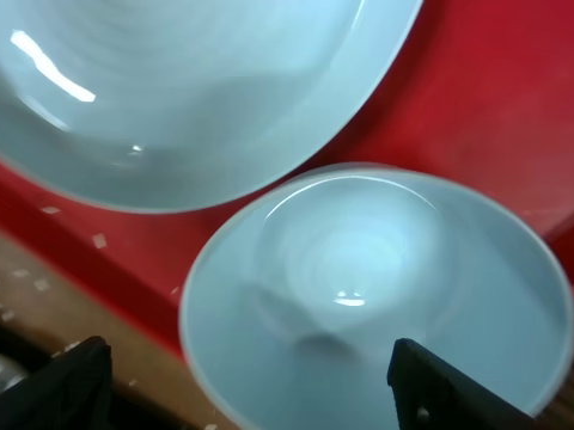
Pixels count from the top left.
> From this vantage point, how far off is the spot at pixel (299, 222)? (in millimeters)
Approximately 168 mm.
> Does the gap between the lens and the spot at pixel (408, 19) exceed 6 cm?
Yes.
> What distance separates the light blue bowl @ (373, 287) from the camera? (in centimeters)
Approximately 17.8 cm.
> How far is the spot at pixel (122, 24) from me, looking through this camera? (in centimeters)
Approximately 13.9 cm.
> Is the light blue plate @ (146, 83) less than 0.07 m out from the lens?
No.
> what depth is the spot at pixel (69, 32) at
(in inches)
Approximately 5.6 in.
